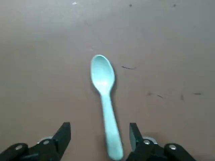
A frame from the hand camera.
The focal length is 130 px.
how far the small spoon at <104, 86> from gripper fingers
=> 0.056m.
